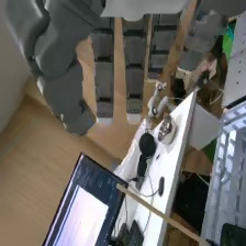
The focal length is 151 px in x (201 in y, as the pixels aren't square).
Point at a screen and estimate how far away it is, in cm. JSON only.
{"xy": [82, 211], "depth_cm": 85.3}
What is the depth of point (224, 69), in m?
1.836
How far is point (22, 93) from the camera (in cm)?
246.3
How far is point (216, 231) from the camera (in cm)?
25.4
